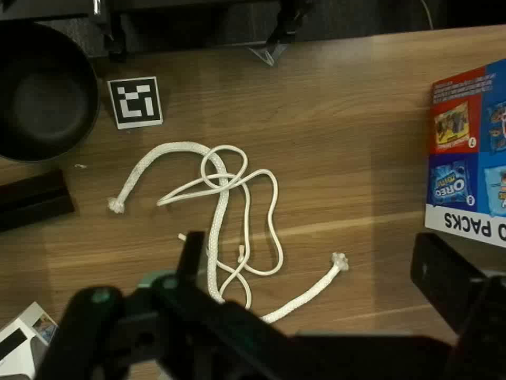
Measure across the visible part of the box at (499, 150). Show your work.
Physical size ~ 23.7 cm
Opposite edges: (499, 60), (499, 245)
Apparent size = 245 - 60 = 185 px
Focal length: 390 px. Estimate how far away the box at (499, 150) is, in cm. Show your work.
Depth = focal length * physical size / apparent size = 390 * 23.7 / 185 = 50.0 cm
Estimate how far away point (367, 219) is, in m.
0.627
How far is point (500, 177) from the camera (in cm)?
49.4
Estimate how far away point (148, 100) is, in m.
0.545
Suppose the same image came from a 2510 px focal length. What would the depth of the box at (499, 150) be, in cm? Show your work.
Depth = focal length * physical size / apparent size = 2510 * 23.7 / 185 = 321.6 cm
